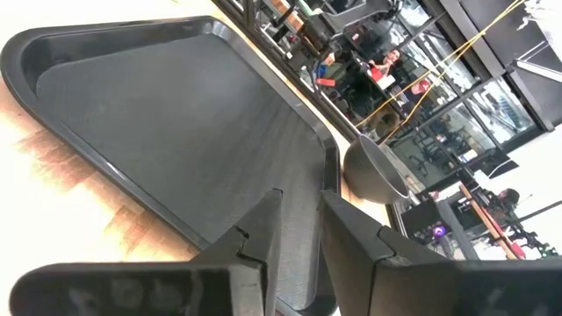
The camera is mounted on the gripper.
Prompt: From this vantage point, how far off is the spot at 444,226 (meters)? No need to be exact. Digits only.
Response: 3.0

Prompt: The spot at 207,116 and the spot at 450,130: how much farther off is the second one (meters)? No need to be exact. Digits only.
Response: 2.8

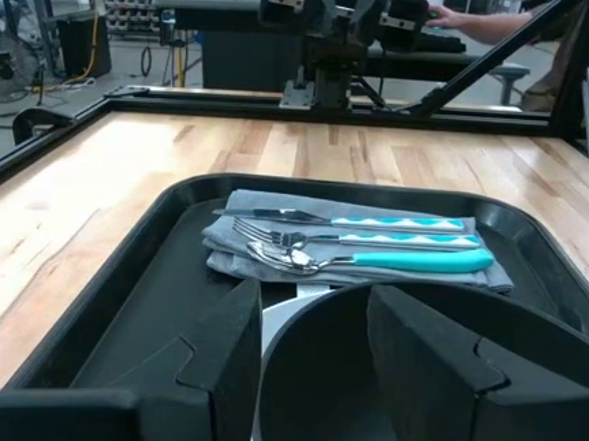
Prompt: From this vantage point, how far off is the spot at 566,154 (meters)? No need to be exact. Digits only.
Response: 0.7

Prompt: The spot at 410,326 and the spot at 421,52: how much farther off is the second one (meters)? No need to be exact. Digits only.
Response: 0.9

